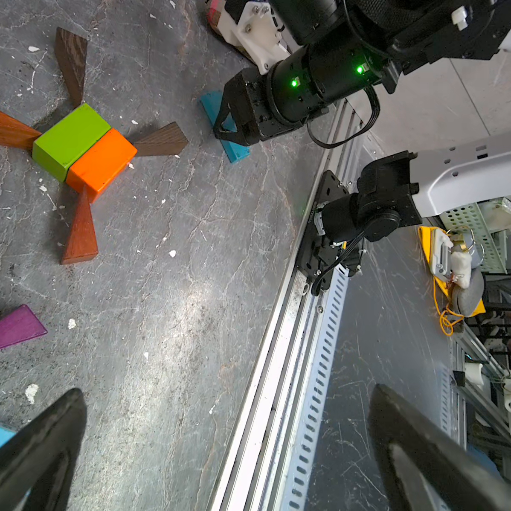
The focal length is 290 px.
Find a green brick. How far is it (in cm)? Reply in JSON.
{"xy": [71, 137], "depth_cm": 24.4}
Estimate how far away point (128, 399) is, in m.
0.253
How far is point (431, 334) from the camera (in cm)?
61.4
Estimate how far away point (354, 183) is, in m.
0.563
